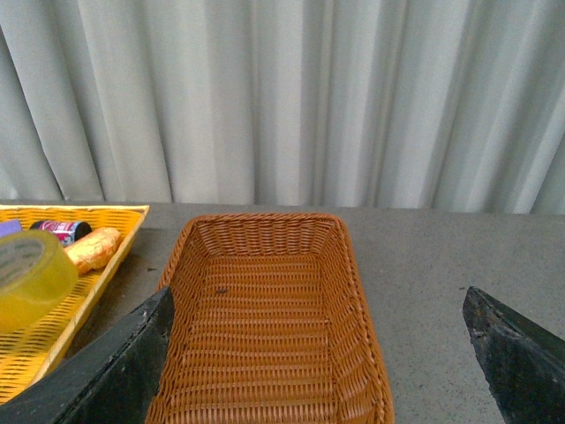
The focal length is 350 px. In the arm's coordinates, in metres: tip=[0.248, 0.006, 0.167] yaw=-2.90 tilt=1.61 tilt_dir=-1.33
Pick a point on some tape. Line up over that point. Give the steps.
Tape: at (38, 273)
Going straight down, the gripper lands: below the image
Gap right in the image ~ -0.259 m
Gap up in the image ~ 0.207 m
Image right, in the arm's axes = (cos(yaw), sin(yaw)) = (cos(-2.90), sin(-2.90)) = (-0.971, -0.239)
Image up, in the arm's axes = (-sin(yaw), cos(yaw)) = (0.239, -0.971)
Move = gap right * image right + gap up * image up = -0.259 * (-0.971, -0.239) + 0.207 * (0.239, -0.971) = (0.301, -0.139) m
Target = tip + move = (0.248, 0.006) + (0.301, -0.139) = (0.549, -0.133) m
Length of the move = sqrt(0.301**2 + (-0.139)**2) = 0.332 m
Lined up before the move (within 0.02 m)? 0.332 >= 0.02, so no
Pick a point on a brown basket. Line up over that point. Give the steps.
Brown basket: at (274, 344)
Going straight down, the gripper lands: below the image
Gap right in the image ~ -0.023 m
Gap up in the image ~ 0.215 m
Image right, in the arm's axes = (cos(yaw), sin(yaw)) = (cos(-2.90), sin(-2.90)) = (-0.971, -0.239)
Image up, in the arm's axes = (-sin(yaw), cos(yaw)) = (0.239, -0.971)
Move = gap right * image right + gap up * image up = -0.023 * (-0.971, -0.239) + 0.215 * (0.239, -0.971) = (0.074, -0.203) m
Target = tip + move = (0.248, 0.006) + (0.074, -0.203) = (0.322, -0.197) m
Length of the move = sqrt(0.074**2 + (-0.203)**2) = 0.216 m
Lined up before the move (within 0.02 m)? 0.216 >= 0.02, so no
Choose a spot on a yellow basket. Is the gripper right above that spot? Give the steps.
Yellow basket: at (32, 351)
Going straight down, the gripper lands: below the image
Gap right in the image ~ -0.304 m
Gap up in the image ~ 0.207 m
Image right, in the arm's axes = (cos(yaw), sin(yaw)) = (cos(-2.90), sin(-2.90)) = (-0.971, -0.239)
Image up, in the arm's axes = (-sin(yaw), cos(yaw)) = (0.239, -0.971)
Move = gap right * image right + gap up * image up = -0.304 * (-0.971, -0.239) + 0.207 * (0.239, -0.971) = (0.345, -0.128) m
Target = tip + move = (0.248, 0.006) + (0.345, -0.128) = (0.593, -0.122) m
Length of the move = sqrt(0.345**2 + (-0.128)**2) = 0.368 m
Lined up (within 0.02 m)? 0.368 >= 0.02, so no
